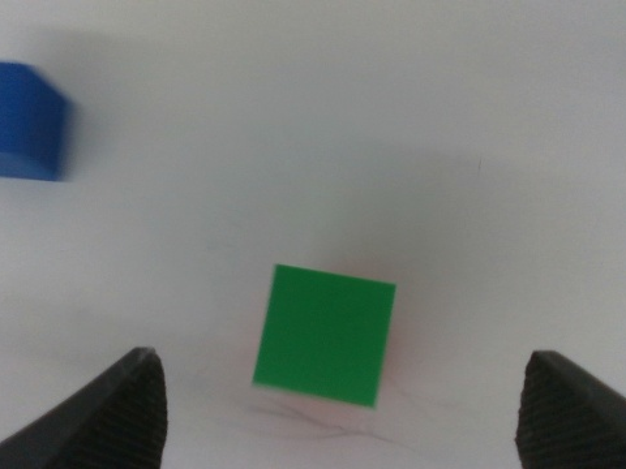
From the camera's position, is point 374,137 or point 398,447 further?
point 374,137

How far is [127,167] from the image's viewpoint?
365mm

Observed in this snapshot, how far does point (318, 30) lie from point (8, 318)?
0.850 feet

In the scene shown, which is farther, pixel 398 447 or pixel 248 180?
pixel 248 180

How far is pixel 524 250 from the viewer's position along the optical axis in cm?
34.8

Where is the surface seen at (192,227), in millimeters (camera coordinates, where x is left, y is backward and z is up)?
(73, -355, 4)

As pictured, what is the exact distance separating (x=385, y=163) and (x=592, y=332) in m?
0.15

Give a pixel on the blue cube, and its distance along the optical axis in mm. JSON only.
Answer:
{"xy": [0, 120], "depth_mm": 316}

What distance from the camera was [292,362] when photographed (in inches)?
9.37

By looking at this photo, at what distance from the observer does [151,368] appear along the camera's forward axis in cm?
10.8

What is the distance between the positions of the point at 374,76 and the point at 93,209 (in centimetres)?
19.2

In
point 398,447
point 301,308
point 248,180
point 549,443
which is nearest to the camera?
point 549,443

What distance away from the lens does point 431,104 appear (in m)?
0.36

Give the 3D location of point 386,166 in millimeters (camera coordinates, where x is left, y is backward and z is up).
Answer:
(-45, -357, 41)

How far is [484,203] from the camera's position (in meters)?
0.36

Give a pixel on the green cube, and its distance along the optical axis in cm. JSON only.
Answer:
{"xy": [324, 335], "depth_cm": 23.8}

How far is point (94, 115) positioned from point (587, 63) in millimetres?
310

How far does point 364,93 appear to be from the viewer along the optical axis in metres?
0.36

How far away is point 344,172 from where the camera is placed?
0.36 m
